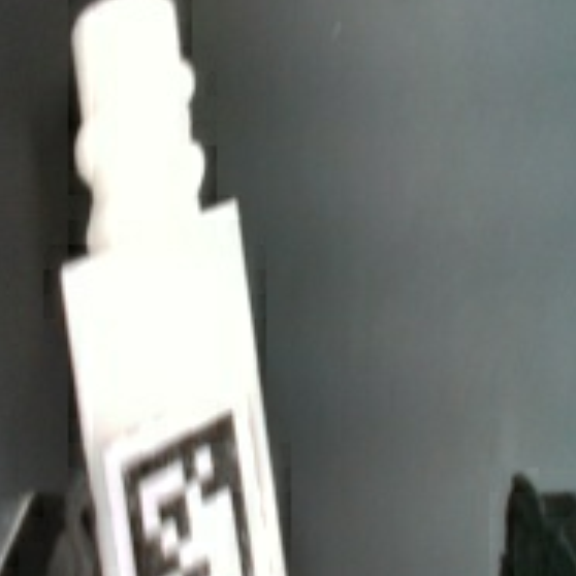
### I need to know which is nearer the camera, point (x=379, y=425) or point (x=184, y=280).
point (x=184, y=280)

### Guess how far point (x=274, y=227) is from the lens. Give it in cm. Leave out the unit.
12.0

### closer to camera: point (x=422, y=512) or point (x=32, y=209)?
point (x=32, y=209)

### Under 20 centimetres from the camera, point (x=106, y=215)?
Yes

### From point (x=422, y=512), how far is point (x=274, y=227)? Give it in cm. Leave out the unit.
5.7

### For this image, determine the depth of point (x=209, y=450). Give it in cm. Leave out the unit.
8.9

